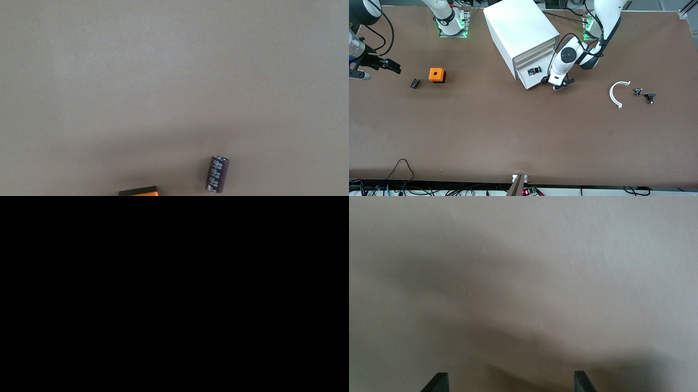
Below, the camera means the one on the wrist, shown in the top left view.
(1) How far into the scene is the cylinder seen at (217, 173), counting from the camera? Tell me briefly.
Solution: 19.8 in, roughly.
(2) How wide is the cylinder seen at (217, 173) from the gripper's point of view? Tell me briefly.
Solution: Around 1.3 in, I'd say.
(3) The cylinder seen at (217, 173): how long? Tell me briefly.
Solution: Around 2.6 in long.
